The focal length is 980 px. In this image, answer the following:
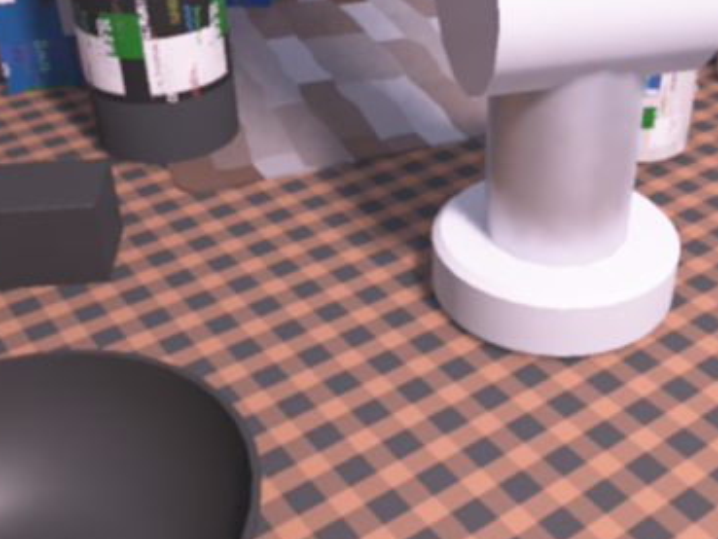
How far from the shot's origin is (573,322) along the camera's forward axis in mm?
429

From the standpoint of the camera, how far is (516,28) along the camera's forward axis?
35.7 centimetres

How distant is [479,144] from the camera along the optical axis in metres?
0.617

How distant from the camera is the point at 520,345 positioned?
44.3cm

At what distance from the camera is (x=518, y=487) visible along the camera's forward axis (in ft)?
1.261

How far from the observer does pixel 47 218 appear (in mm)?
487

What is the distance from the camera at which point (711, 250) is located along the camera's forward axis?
510 mm

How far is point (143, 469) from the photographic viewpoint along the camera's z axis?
379 mm
